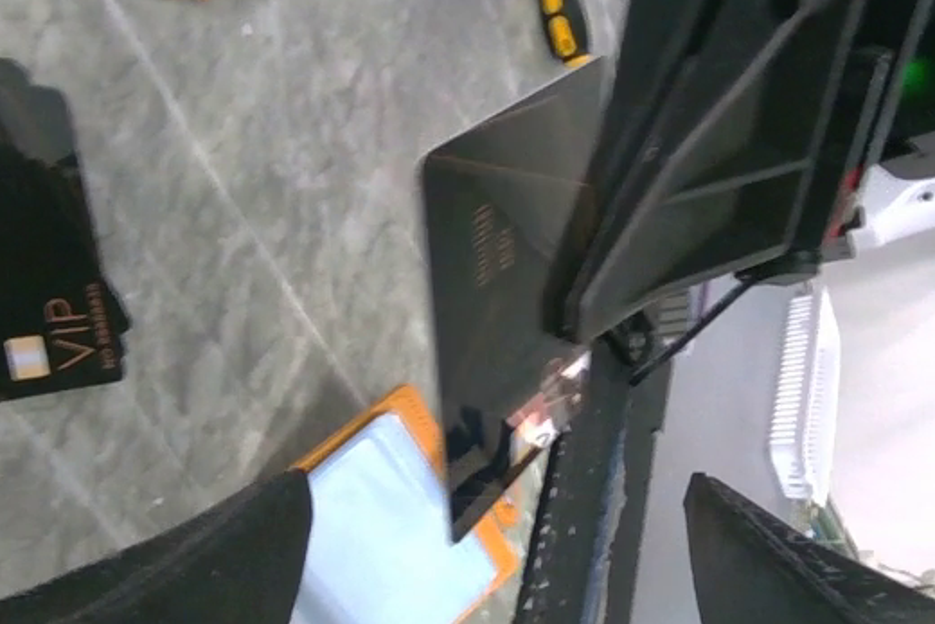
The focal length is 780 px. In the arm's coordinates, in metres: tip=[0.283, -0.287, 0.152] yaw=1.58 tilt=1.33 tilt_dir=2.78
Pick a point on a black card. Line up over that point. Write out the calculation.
Black card: pixel (504, 177)
Spot straight below the gripper: (467, 491)
Error right in the image: about -0.022 m (measured parallel to the ground, though from here the point appears right of the landing spot)
Error up in the image: about 0.051 m
Image right, in the arm's axes = (cos(yaw), sin(yaw)) = (cos(1.58), sin(1.58)) = (-0.009, 1.000)
Image up, in the arm's axes = (-sin(yaw), cos(yaw)) = (-1.000, -0.009)
Move = error right * image right + error up * image up = -0.022 * (-0.009, 1.000) + 0.051 * (-1.000, -0.009) = (-0.051, -0.022) m
Target = tip + move = (0.283, -0.287) + (-0.051, -0.022) = (0.232, -0.309) m
Length of the move = sqrt((-0.051)^2 + (-0.022)^2) = 0.056 m
Lined up to begin with (within 0.02 m)? 0.056 >= 0.02, so no
